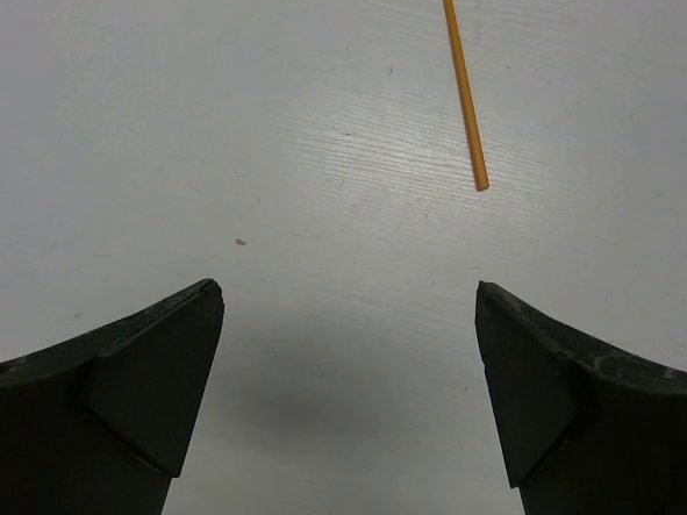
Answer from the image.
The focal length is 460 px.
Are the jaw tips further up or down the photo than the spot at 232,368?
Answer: Up
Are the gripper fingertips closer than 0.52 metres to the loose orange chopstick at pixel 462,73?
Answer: Yes
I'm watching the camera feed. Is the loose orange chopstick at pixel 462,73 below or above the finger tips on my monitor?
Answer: Above
